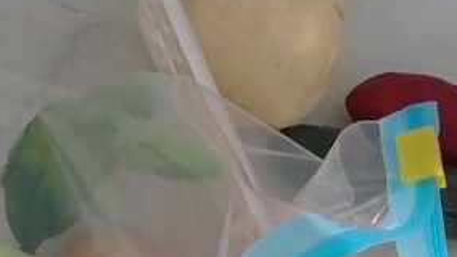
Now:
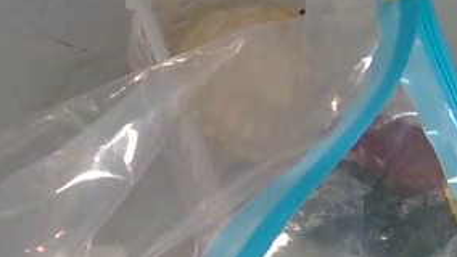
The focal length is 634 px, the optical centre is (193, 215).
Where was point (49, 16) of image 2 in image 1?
out of view
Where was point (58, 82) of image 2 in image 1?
[65, 49]
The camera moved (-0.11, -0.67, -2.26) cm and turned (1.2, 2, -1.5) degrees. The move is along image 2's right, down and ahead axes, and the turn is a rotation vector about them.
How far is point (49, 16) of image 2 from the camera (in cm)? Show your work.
Same point in image 1: out of view, so can't triangulate
Depth ≈ 33.5 cm
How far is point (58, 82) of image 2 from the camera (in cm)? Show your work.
Same point in image 1: (65, 49)
Lens distortion: small
Without the rotation = (65, 49) rotated by (-1.2, -2, 1.5) degrees = (47, 58)
Shift in y = 58 - 82 = -24 px
Pixels from centre = 58 - 215 = -157 px
Depth = (focal length · move down - pixels from centre · move ahead) / shift = (634 · (-0.67) - (-157) · (-2.26)) / (-24) = (-424.78 - 354.82) / (-24) = -779.6 / (-24) = 32.5 cm
